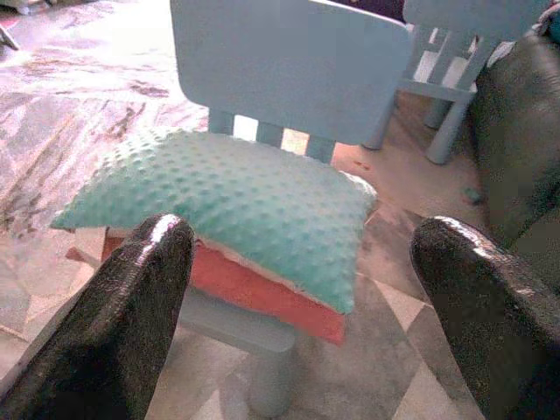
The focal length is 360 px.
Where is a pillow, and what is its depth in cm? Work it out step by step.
Pixel: (227, 197)
Edges: (101, 168), (359, 245)
Size in pixels = √((359 − 101)² + (245 − 168)²) = 269 px
Physical size ≈ 36.9 cm
Distance from the camera = focal length × physical size / size in pixels = 360 × 36.9 / 269 = 49.4 cm
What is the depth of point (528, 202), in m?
0.878
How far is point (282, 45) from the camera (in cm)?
53.7
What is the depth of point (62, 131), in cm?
127.4
